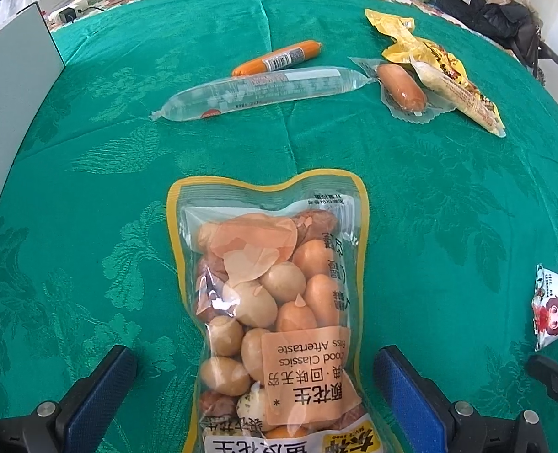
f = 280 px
the green tablecloth at (x=89, y=208) z-depth: 13.1 cm.
the spot at pixel (x=318, y=338) camera distance: 8.6 cm.
depth at the orange sausage at (x=276, y=58): 18.3 cm.
deeper object, the spot at pixel (x=281, y=38) vs the spot at pixel (x=329, y=233): The spot at pixel (x=281, y=38).
range to the spot at pixel (x=383, y=272): 12.6 cm.
the spot at pixel (x=362, y=326) range from camera: 11.3 cm.
